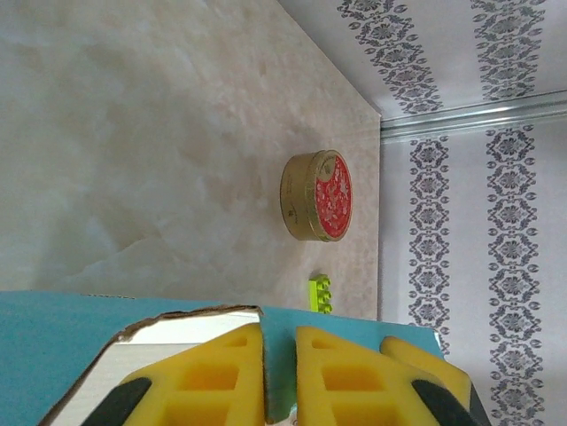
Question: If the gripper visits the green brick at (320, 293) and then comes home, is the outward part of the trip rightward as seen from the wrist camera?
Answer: yes

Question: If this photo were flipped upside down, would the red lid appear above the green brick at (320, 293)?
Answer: no

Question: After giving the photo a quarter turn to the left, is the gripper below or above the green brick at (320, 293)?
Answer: below

